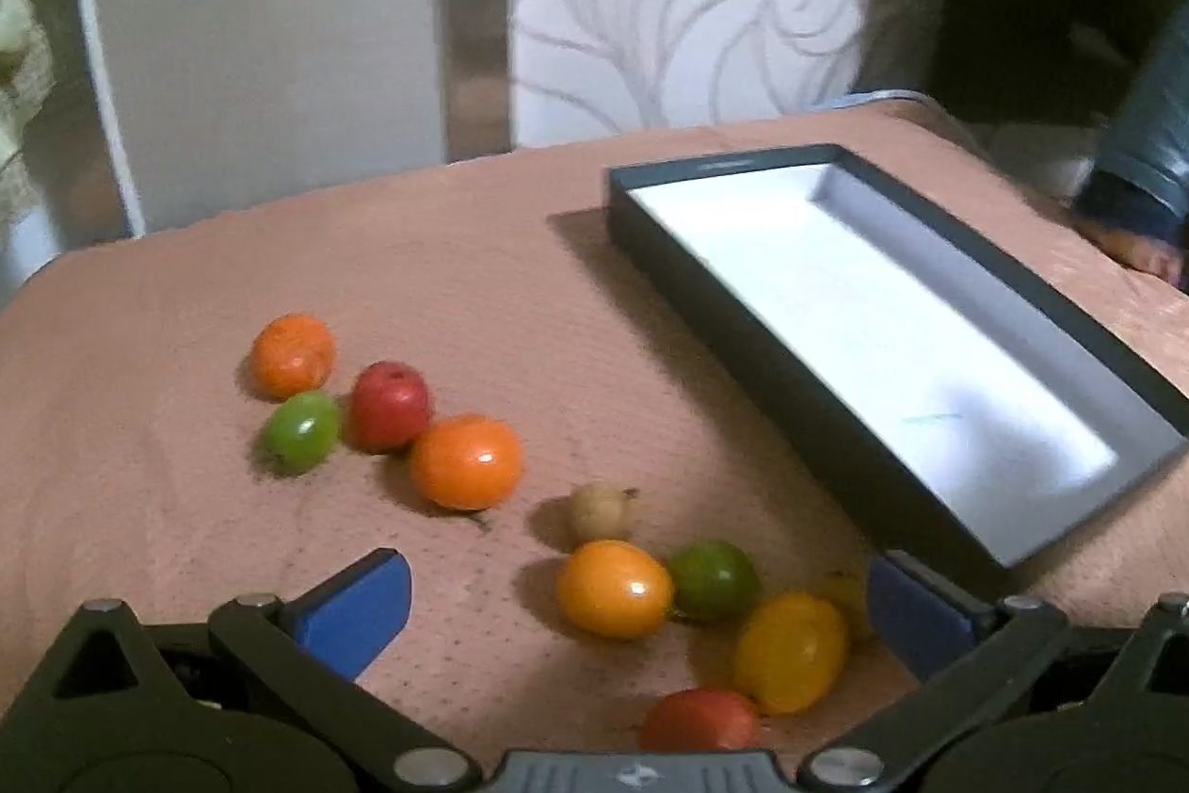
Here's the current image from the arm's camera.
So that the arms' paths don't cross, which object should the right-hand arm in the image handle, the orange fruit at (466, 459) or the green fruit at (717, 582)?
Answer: the green fruit
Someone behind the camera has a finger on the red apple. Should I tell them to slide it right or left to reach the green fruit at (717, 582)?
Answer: right
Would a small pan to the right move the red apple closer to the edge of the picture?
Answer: yes
